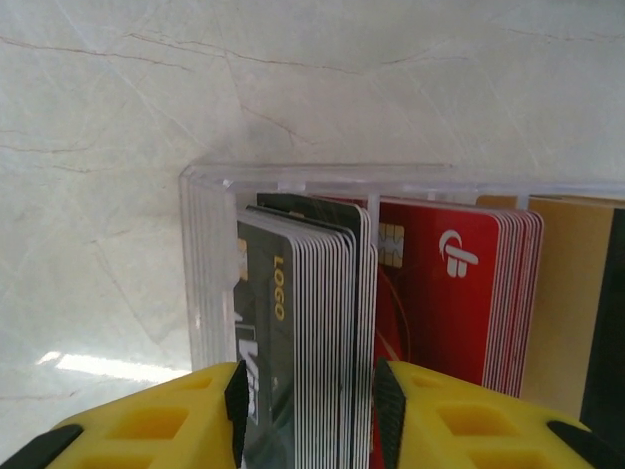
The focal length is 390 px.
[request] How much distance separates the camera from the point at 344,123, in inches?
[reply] I'd say 5.3 in.
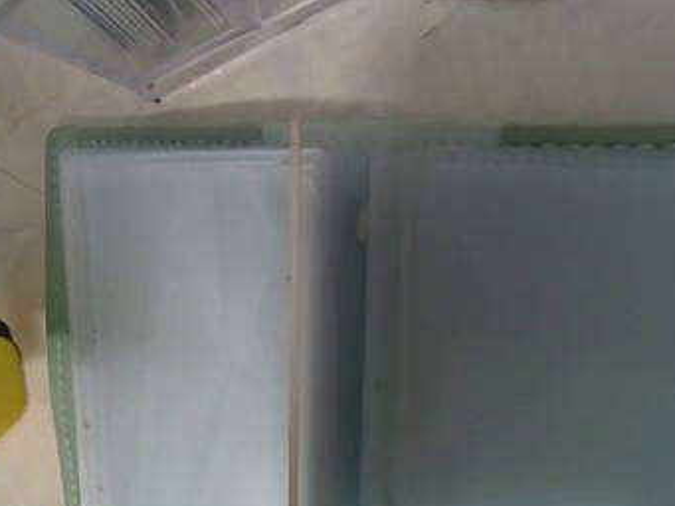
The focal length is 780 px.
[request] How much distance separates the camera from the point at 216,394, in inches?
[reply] I'd say 5.4 in.
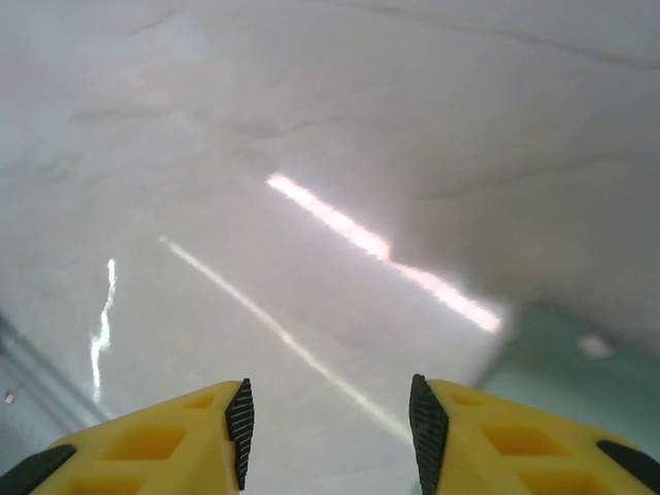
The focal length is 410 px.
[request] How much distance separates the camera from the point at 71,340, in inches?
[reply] I'd say 9.4 in.
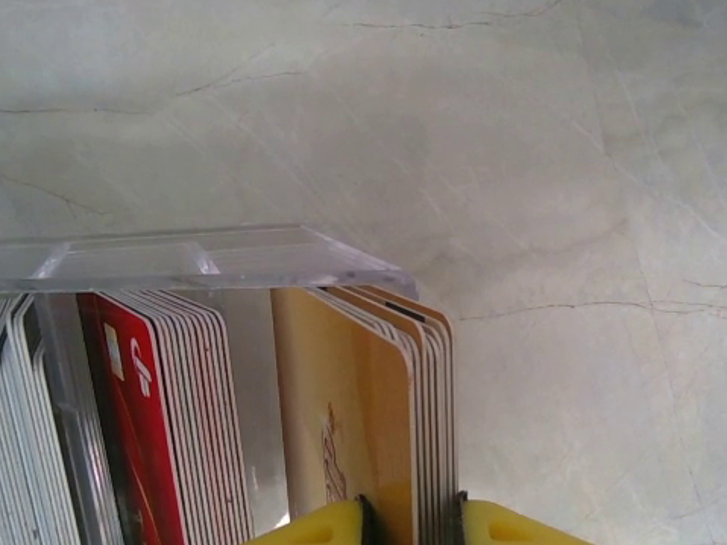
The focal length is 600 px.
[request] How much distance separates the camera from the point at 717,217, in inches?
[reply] I'd say 6.2 in.
